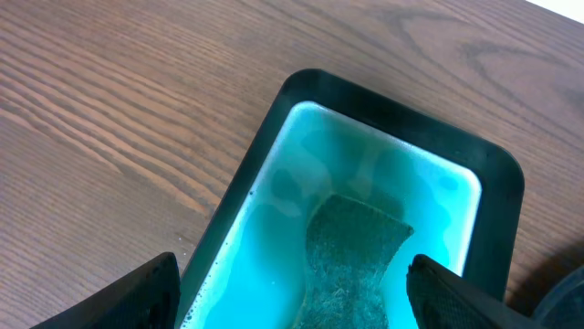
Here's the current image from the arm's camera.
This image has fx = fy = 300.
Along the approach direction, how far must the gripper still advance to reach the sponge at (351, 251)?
Approx. 7.7 centimeters
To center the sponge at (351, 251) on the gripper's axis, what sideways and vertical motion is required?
Right by 3.8 centimeters, then down by 6.2 centimeters
